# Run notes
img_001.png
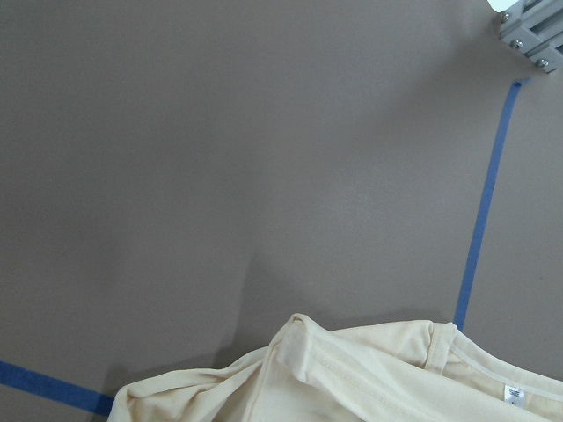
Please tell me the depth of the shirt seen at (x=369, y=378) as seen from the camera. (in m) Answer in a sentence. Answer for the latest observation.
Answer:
From where the picture was taken, the shirt seen at (x=369, y=378) is about 0.264 m away.
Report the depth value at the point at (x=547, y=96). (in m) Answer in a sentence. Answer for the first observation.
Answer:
The range from the camera to the point at (x=547, y=96) is 0.383 m.
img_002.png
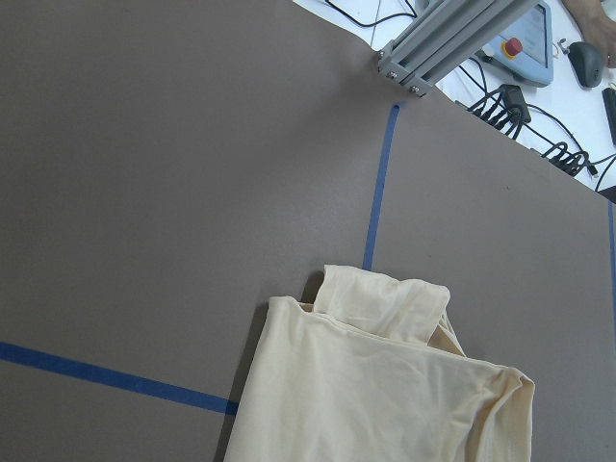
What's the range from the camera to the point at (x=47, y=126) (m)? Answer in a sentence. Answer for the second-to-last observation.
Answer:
The z-distance from the camera to the point at (x=47, y=126) is 0.228 m.
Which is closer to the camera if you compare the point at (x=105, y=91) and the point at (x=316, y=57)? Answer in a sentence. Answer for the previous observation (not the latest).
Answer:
Depth-wise, of the point at (x=105, y=91) and the point at (x=316, y=57), the nearer is the point at (x=105, y=91).
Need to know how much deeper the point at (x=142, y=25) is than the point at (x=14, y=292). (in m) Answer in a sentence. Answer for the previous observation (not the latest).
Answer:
Taking the point at (x=14, y=292) as the reference, the point at (x=142, y=25) is farther away by 0.049 m.
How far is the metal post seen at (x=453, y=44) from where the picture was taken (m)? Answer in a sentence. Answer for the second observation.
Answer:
From where the picture was taken, the metal post seen at (x=453, y=44) is about 0.456 m away.
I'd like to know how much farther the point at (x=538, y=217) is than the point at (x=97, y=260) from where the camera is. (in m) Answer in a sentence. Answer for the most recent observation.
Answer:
Along the optical axis, the point at (x=538, y=217) is offset behind the point at (x=97, y=260) by 0.256 m.
